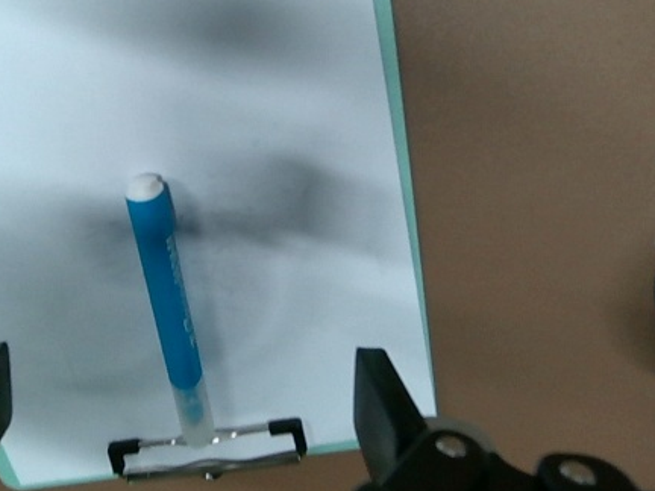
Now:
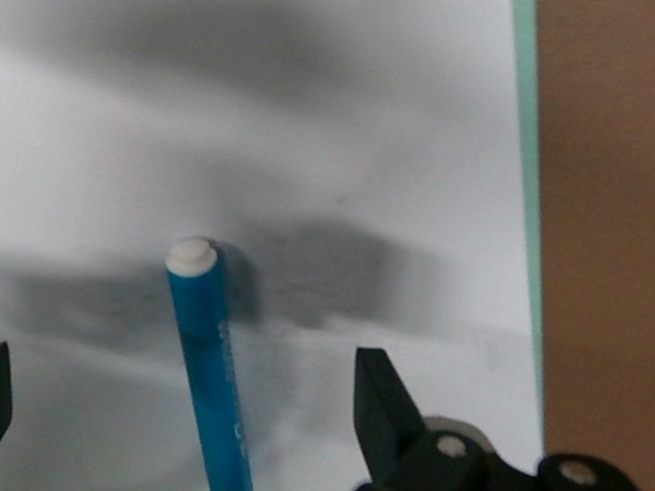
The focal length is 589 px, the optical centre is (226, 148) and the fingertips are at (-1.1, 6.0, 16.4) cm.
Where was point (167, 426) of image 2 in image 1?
[132, 325]
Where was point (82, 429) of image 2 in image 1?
[66, 329]
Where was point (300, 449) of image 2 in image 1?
[239, 342]
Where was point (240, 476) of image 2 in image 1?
[190, 361]
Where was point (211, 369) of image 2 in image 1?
[162, 274]
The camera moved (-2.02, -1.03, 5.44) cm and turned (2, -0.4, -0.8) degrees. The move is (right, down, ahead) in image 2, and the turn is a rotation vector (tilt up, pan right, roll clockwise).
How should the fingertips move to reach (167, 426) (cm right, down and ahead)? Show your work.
Same point in image 1: (132, 325)
Lens distortion: small
Corrected for the turn = (132, 325) rotated by (-2, 0.4, 0.8) degrees = (133, 346)
Shift in y = 346 - 426 = -80 px
Pixels from centre = 346 - 148 = 198 px
Depth = (focal length × move down - pixels from centre × move ahead) / shift = (589 × (-1.03) - 198 × 5.44) / (-80) = (-606.67 - 1077.12) / (-80) = -1683.79 / (-80) = 21.0 cm
Right of the camera = (x - centre x) × depth / focal length = (167 - 226) × 21.0 / 589 = -2.1 cm
Down from the camera = (y - centre y) × depth / focal length = (426 - 148) × 21.0 / 589 = 9.9 cm
Offset = (right, down, depth) - fingertips = (-2.1, 9.9, 21.0) - (-1.1, 6.0, 16.4) = (-1.0, 3.9, 4.6) cm
If I closed now, would that point be between the fingertips? no
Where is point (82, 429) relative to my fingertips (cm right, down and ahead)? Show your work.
Same point in image 1: (66, 329)
Lens distortion: small
Corrected for the turn = (66, 329) rotated by (-2, 0.4, 0.8) degrees = (66, 349)
Shift in y = 349 - 429 = -80 px
Pixels from centre = 349 - 148 = 201 px
Depth = (focal length × move down - pixels from centre × move ahead) / shift = (589 × (-1.03) - 201 × 5.44) / (-80) = (-606.67 - 1093.44) / (-80) = -1700.11 / (-80) = 21.3 cm
Right of the camera = (x - centre x) × depth / focal length = (82 - 226) × 21.3 / 589 = -5.2 cm
Down from the camera = (y - centre y) × depth / focal length = (429 - 148) × 21.3 / 589 = 10.2 cm
Offset = (right, down, depth) - fingertips = (-5.2, 10.2, 21.3) - (-1.1, 6.0, 16.4) = (-4.1, 4.2, 4.9) cm
If I closed now, would that point be between the fingertips? no
